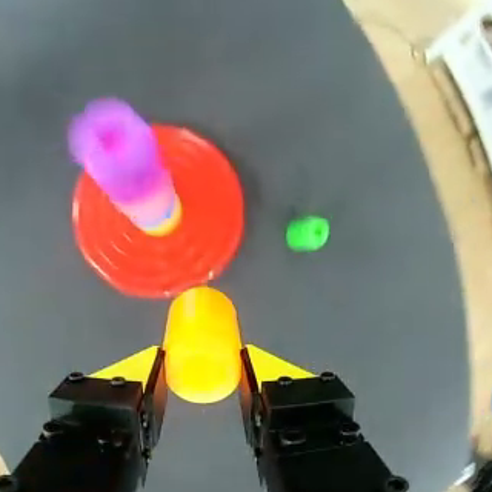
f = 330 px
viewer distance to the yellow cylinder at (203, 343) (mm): 106
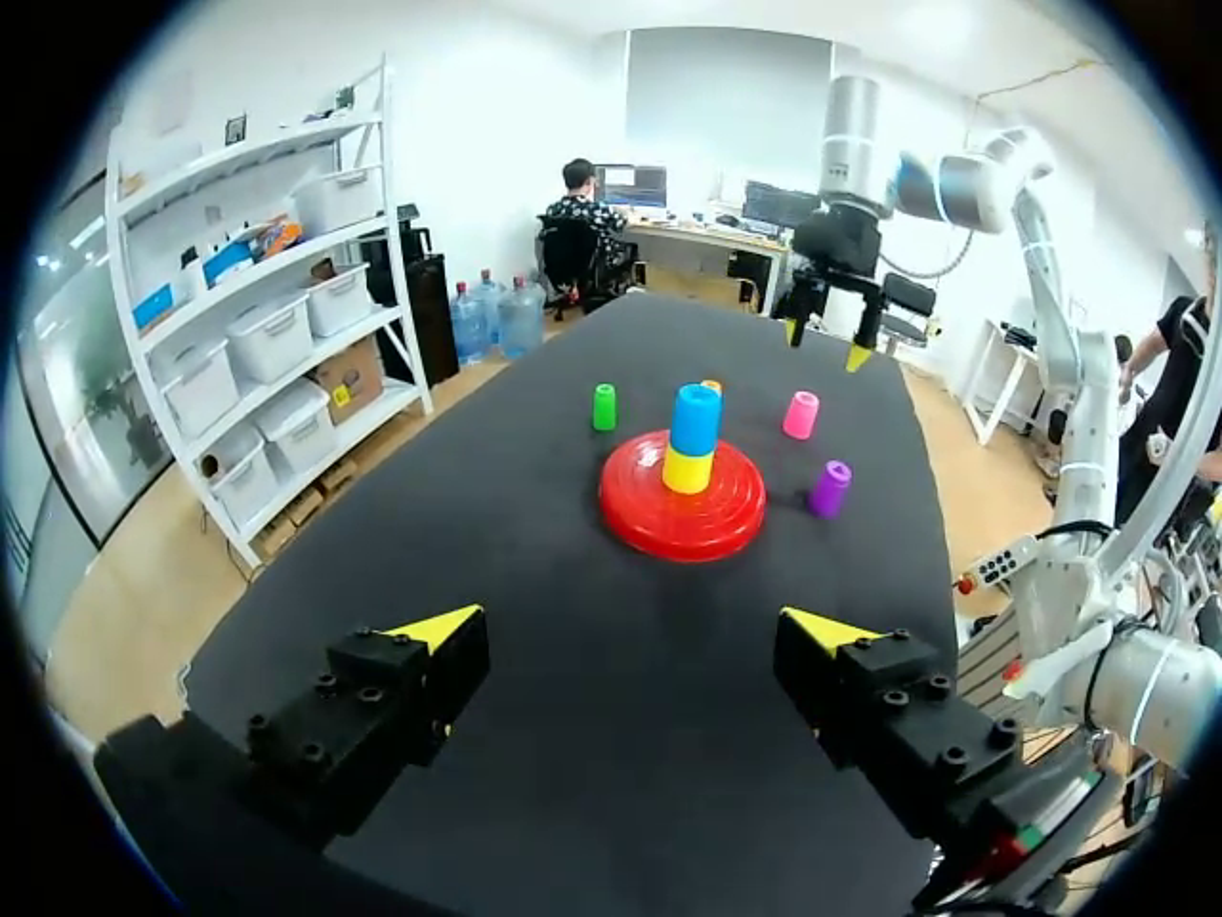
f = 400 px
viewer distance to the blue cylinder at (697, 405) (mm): 332
